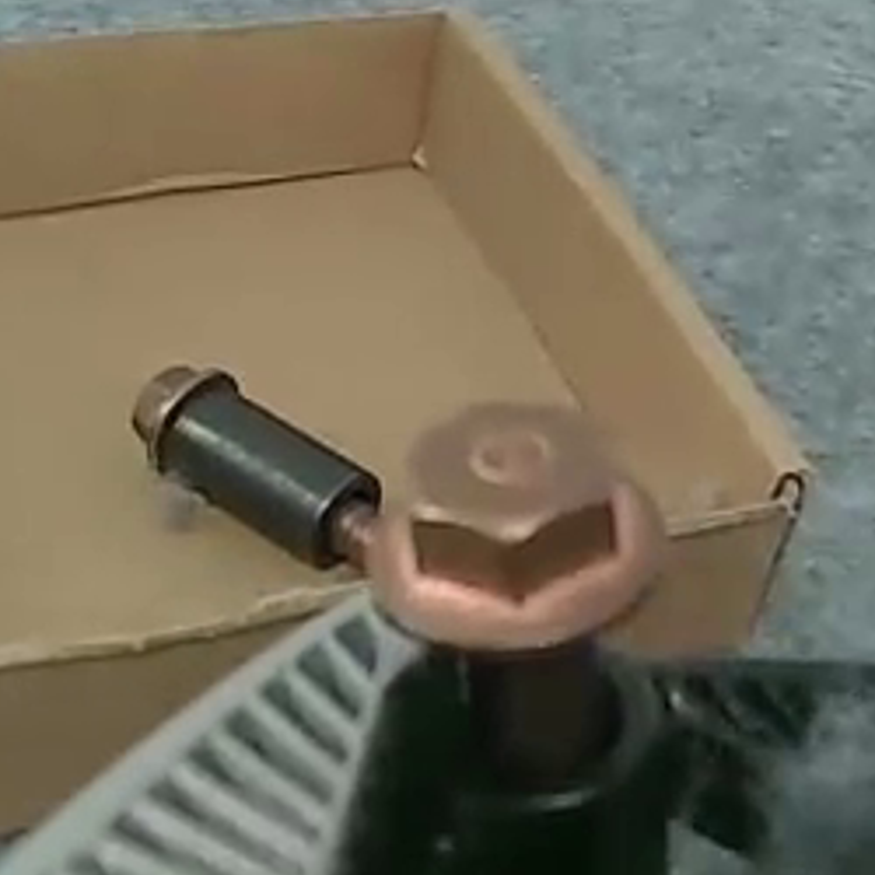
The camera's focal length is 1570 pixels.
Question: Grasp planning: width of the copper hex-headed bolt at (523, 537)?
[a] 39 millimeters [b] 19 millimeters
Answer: b

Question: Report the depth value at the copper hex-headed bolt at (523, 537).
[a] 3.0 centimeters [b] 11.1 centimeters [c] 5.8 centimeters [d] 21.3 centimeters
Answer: b

